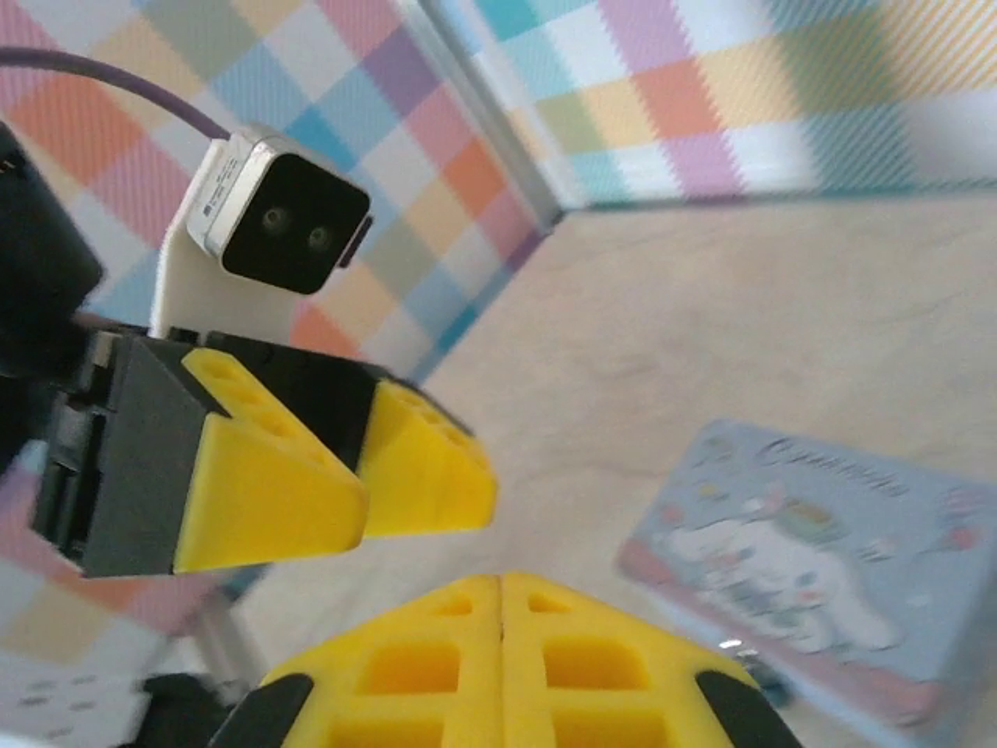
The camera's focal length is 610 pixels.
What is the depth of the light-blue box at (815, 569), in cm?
34.1
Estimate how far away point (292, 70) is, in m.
0.735
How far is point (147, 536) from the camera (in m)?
0.135
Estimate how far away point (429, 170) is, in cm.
86.6
